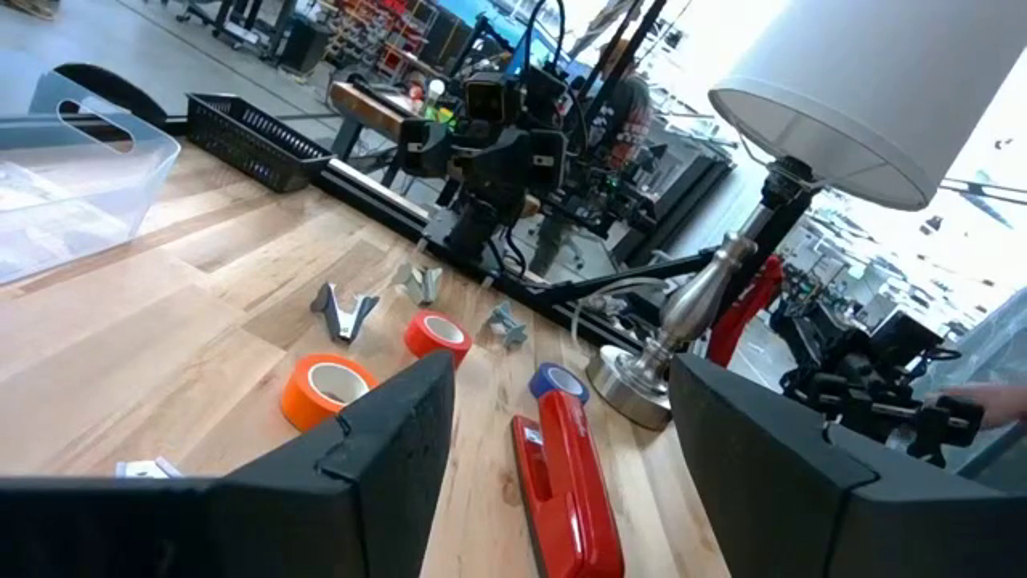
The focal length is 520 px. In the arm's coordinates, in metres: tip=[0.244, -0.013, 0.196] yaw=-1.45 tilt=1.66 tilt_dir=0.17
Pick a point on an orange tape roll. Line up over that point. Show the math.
Orange tape roll: pixel (329, 379)
Spot straight below the gripper: below the picture
Error right in the picture: about -0.068 m
Error up in the picture: about 0.237 m
Picture right, in the arm's axes = (cos(yaw), sin(yaw)) = (cos(-1.45), sin(-1.45)) = (0.121, -0.993)
Picture up, in the arm's axes = (-sin(yaw), cos(yaw)) = (0.993, 0.121)
Move = error right * picture right + error up * picture up = -0.068 * (0.121, -0.993) + 0.237 * (0.993, 0.121) = (0.227, 0.096) m
Goal = tip + move = (0.244, -0.013) + (0.227, 0.096) = (0.471, 0.083) m
Distance to move = sqrt(0.227^2 + 0.096^2) = 0.246 m
Already lined up (within 0.02 m)? 0.246 >= 0.02, so no
